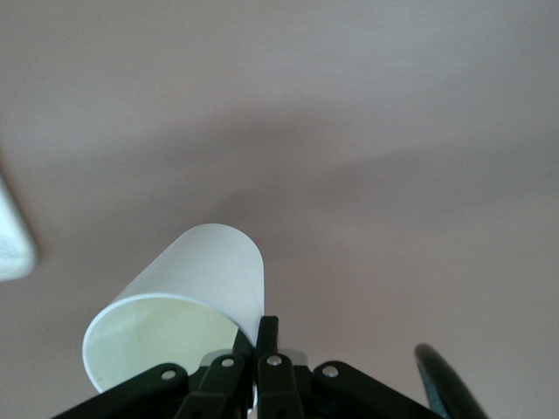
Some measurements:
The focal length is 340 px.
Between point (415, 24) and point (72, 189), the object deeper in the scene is point (72, 189).
